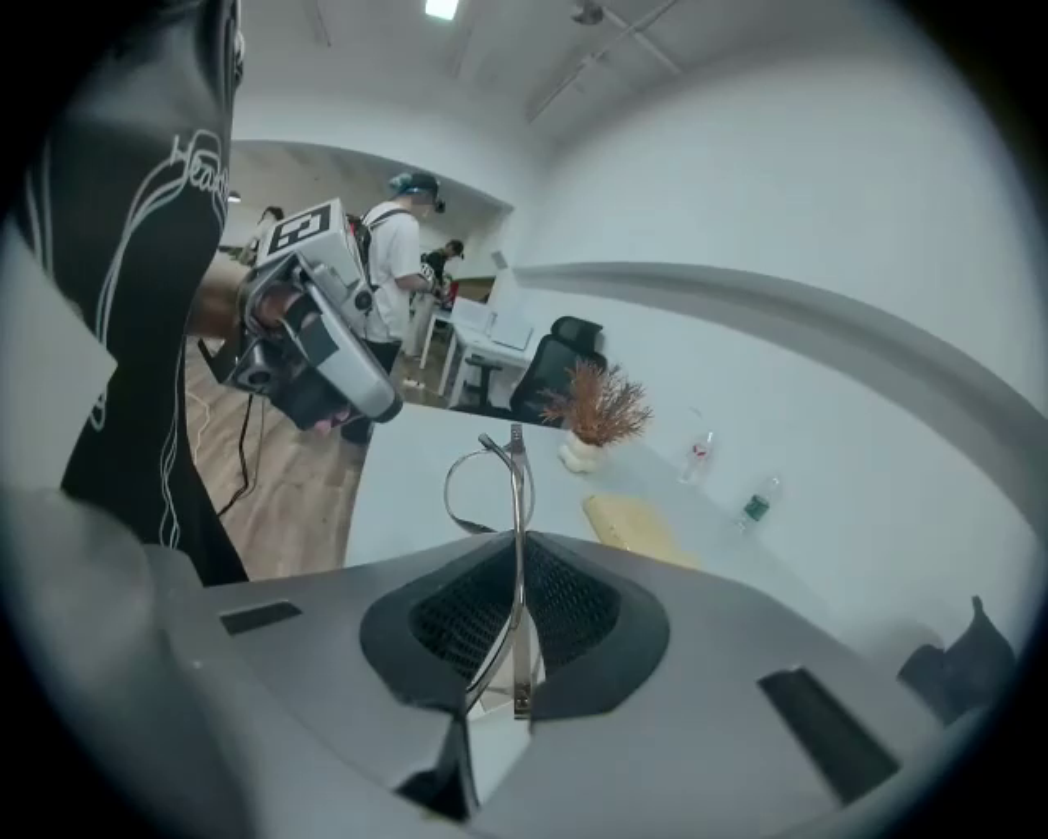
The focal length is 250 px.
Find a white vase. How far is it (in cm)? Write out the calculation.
Position in the image: (580, 456)
Edge pixels: (560, 445), (598, 465)
Apparent size = sqrt((598 - 560)^2 + (465 - 445)^2) = 43 px
Real size ≈ 10.4 cm
Distance from the camera = focal length * real size / apparent size = 250 * 10.4 / 43 = 60.5 cm
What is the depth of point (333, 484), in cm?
108.1
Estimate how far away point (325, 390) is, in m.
0.147
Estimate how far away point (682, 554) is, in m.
0.354
